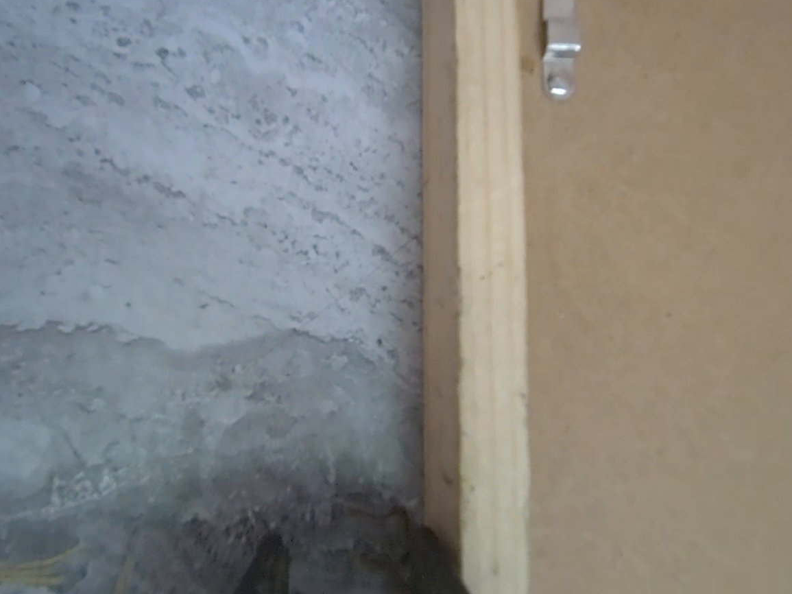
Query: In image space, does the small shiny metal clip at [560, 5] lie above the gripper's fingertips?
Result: Yes.
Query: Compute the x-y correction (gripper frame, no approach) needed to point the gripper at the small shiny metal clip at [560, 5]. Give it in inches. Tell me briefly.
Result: Shift 2.0 in to the right and 3.8 in up.
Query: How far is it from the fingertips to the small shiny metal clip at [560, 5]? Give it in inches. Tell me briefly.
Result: The small shiny metal clip at [560, 5] is 5.0 in away.
